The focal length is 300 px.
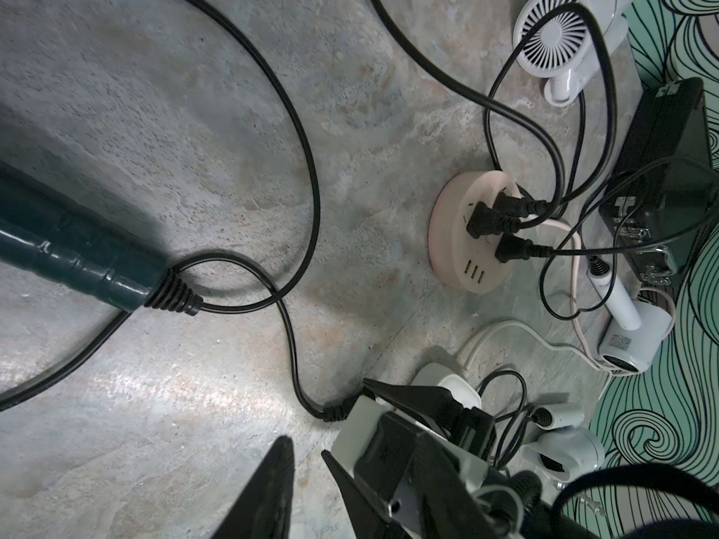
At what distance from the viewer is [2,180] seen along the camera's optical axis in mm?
113

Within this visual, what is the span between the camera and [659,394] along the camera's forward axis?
64.4 centimetres

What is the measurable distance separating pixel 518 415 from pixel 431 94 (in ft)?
1.30

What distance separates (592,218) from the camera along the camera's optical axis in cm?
47.3

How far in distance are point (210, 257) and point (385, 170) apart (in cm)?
14.5

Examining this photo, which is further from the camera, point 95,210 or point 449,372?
point 449,372

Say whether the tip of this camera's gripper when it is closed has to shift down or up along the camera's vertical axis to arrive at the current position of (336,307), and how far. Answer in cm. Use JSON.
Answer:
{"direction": "up", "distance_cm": 2.3}

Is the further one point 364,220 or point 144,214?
point 364,220

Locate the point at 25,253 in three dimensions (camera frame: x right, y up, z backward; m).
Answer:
(-0.134, 0.006, -0.118)

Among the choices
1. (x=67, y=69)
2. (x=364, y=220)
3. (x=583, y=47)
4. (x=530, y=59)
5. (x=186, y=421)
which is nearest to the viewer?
(x=67, y=69)

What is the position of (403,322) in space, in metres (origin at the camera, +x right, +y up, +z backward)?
(0.041, -0.048, -0.287)

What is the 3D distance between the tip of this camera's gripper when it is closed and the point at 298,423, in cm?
16.9

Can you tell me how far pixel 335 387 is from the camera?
256 mm

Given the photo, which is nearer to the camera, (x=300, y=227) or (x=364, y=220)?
(x=300, y=227)

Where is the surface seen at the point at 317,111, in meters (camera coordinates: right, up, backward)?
(-0.029, 0.100, -0.206)

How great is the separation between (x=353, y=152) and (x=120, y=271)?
162 mm

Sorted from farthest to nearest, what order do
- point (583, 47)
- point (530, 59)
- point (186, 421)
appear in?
1. point (530, 59)
2. point (583, 47)
3. point (186, 421)

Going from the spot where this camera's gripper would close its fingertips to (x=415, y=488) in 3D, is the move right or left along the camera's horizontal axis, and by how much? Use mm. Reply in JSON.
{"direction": "right", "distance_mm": 19}

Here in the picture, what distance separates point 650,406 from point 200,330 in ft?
2.90

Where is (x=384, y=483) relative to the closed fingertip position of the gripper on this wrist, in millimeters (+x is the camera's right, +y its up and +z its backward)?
(12, -32, -31)

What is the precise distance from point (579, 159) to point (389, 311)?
0.35 m

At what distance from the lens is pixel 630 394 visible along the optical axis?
0.68 metres

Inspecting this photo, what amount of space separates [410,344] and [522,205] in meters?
0.16

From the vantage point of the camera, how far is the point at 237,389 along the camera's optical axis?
0.686ft

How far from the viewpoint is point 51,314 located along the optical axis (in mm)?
149

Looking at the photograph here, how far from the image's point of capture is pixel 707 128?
493 millimetres

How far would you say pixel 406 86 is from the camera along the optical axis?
242mm
